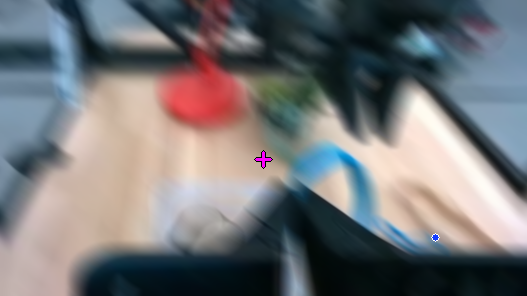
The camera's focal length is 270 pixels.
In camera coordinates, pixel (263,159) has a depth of 0.422 meters.
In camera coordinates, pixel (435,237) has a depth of 0.360 meters.
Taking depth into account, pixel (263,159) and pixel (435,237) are 0.264 meters apart.
